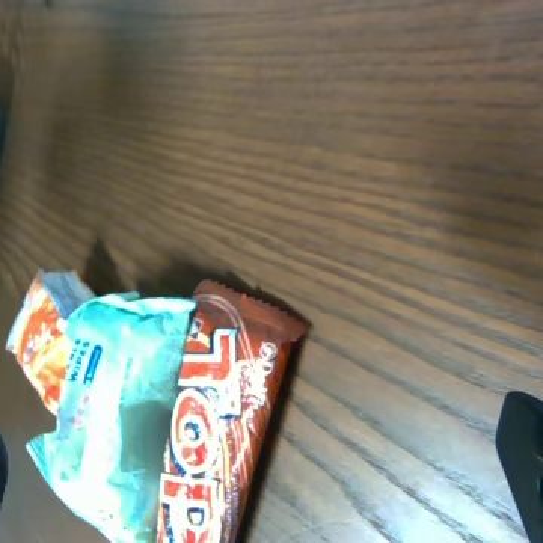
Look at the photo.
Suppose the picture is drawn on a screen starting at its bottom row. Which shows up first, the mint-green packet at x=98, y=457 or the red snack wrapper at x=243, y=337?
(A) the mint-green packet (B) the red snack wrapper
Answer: A
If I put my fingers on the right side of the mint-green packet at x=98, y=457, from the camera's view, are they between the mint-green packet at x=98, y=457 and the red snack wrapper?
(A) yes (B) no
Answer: A
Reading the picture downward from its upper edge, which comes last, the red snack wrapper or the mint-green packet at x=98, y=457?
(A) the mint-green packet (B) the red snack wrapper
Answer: A
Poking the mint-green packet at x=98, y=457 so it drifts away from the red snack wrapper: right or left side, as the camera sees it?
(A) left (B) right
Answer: B
